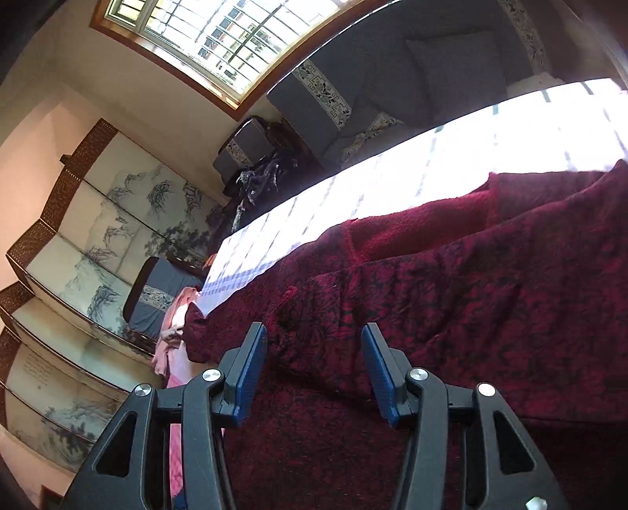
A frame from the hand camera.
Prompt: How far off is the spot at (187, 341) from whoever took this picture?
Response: 0.456 m

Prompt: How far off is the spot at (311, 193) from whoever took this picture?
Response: 0.455 m

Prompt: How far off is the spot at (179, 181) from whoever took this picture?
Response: 1.653 m

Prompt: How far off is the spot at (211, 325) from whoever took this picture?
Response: 0.432 m

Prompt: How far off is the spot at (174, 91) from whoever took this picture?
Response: 1.115 m

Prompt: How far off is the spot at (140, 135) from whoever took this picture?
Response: 1.339 m

